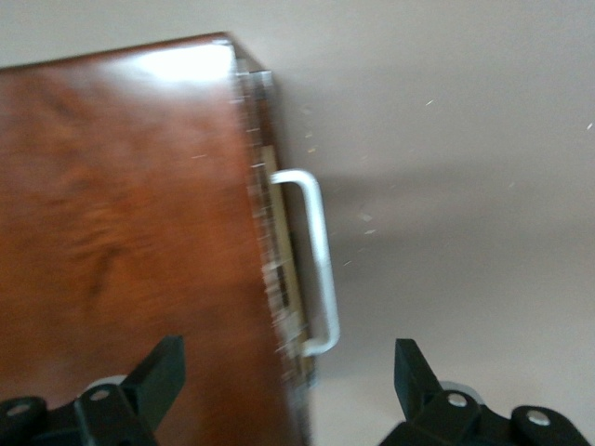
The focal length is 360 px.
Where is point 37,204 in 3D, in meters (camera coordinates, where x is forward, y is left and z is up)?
(0.229, 0.168, 0.014)

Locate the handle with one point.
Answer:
(316,261)

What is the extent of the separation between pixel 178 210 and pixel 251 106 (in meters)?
0.080

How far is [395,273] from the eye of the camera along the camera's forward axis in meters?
0.470

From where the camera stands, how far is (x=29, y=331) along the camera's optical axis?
10.18 inches

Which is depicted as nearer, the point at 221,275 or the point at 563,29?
the point at 221,275

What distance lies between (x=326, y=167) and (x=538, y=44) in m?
0.260

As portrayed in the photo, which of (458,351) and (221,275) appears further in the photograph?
(458,351)

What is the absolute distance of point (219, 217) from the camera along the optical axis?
0.230m

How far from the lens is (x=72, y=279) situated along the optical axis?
24.5cm

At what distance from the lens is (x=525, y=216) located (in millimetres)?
442

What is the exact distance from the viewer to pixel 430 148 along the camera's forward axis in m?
0.417

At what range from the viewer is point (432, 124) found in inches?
16.09

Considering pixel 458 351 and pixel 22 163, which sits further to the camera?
pixel 458 351

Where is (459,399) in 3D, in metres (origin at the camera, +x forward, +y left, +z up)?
(0.103, -0.046, -0.050)

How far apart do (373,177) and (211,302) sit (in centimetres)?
25.8

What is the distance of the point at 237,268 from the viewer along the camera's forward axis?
241mm

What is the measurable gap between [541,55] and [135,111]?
1.355 feet
